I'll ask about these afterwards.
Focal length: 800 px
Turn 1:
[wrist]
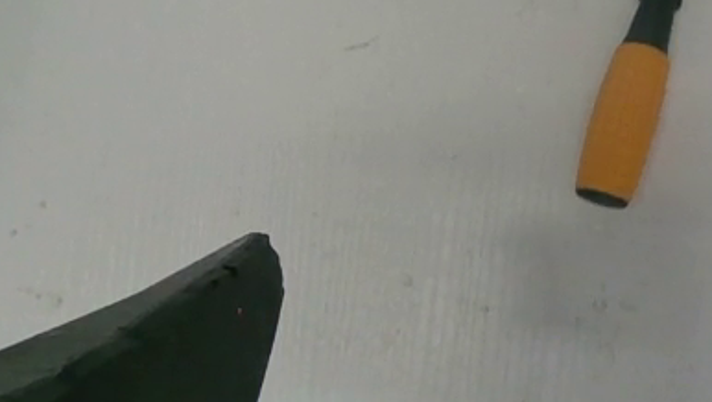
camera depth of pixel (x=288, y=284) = 31.1 cm.
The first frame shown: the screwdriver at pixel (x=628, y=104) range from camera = 25.0 cm.
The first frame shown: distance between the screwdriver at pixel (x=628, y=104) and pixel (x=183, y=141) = 17.5 cm.
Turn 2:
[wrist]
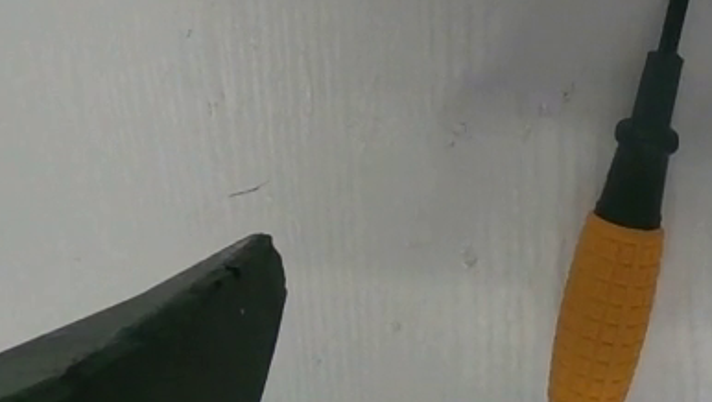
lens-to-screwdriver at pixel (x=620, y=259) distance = 18.0 cm.
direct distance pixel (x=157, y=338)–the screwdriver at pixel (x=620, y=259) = 11.3 cm.
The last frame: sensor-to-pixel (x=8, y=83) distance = 25.7 cm.
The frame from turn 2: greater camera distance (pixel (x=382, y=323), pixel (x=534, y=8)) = Pixel (x=382, y=323).
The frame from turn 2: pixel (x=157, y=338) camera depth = 10.6 cm.
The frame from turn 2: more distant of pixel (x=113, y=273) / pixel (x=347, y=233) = Pixel (x=113, y=273).
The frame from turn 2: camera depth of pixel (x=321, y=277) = 23.7 cm.
